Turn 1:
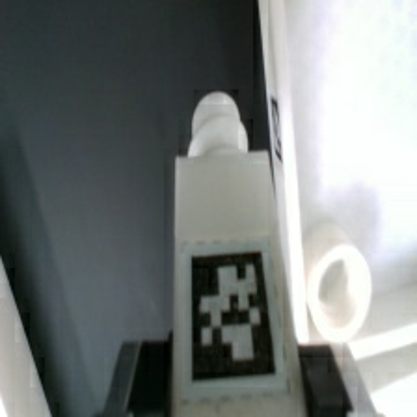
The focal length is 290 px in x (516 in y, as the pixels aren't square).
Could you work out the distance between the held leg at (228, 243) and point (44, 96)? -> Somewhere around 0.151 metres.
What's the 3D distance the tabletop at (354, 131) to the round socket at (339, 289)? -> It comes to 0.056 metres.
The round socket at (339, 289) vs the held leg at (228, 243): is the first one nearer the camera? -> no
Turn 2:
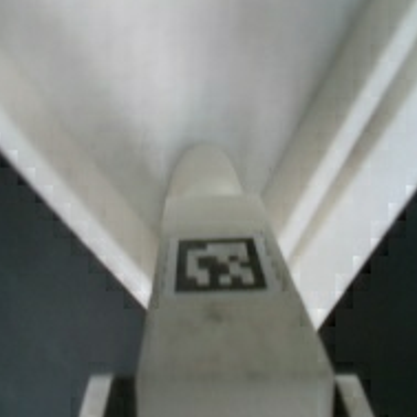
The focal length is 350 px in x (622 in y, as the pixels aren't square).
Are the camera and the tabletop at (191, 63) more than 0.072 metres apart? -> yes
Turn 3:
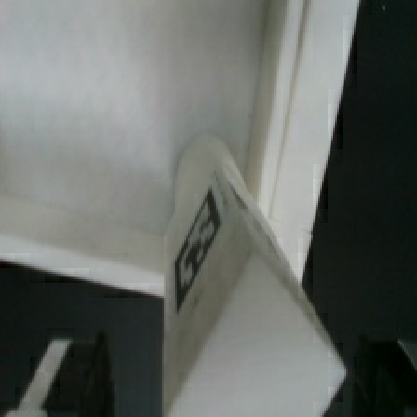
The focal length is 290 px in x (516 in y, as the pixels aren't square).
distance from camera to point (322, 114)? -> It's 0.126 metres away.
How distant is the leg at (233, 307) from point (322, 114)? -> Roughly 0.084 metres in a straight line.
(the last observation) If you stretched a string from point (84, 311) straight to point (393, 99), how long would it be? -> Close to 0.180 metres.
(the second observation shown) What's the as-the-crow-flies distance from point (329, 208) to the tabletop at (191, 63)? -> Around 0.063 metres, point to point.
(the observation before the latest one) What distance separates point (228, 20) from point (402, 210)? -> Just about 0.100 metres.
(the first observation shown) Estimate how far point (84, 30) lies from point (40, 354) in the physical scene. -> Looks like 0.129 metres.
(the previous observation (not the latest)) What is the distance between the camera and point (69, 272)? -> It's about 0.159 metres away.
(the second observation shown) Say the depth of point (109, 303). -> It's roughly 0.164 metres from the lens.
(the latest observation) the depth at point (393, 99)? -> About 0.160 metres.
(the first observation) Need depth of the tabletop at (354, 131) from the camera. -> Looks like 0.176 metres.
